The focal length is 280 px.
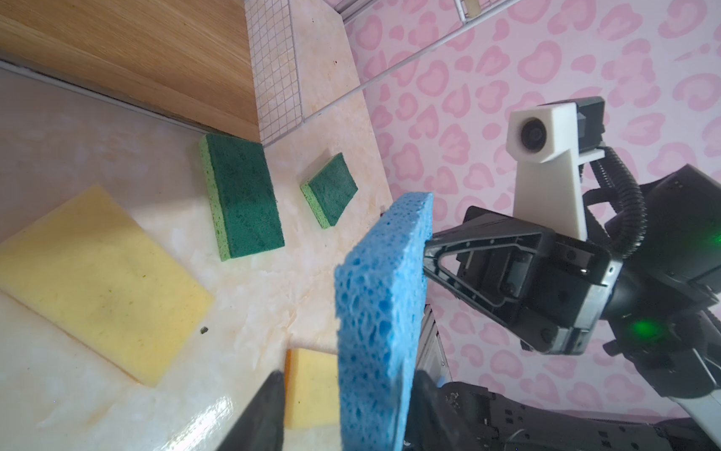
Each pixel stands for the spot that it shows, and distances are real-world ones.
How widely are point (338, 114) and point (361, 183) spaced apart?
132 mm

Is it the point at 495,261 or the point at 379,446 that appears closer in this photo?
the point at 379,446

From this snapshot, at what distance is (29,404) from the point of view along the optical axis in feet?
0.49

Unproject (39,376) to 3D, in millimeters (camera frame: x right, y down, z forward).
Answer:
(-185, 81, 153)

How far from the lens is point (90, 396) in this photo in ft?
0.56

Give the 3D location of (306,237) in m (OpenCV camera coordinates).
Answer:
(-0.075, 0.015, 0.386)

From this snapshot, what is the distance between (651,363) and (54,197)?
439mm

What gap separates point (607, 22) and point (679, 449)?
61.1 centimetres

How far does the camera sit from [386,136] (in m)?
0.73

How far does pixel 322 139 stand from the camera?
0.47 m

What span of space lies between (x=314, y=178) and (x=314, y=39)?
299mm

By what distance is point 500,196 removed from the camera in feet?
2.15

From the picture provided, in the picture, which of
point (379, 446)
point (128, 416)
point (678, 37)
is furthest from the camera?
point (678, 37)

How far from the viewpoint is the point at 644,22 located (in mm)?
509

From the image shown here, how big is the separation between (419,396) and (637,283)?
24.9cm

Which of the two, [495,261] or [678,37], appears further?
[678,37]

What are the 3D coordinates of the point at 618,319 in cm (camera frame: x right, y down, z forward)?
(21.0, 7.2, 24.3)

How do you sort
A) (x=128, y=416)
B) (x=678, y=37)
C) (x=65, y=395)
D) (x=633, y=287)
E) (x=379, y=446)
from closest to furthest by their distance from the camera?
(x=379, y=446), (x=65, y=395), (x=128, y=416), (x=633, y=287), (x=678, y=37)

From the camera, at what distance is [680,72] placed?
505 mm

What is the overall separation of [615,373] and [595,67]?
583mm

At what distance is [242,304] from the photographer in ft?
0.91

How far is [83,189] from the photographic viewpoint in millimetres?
188
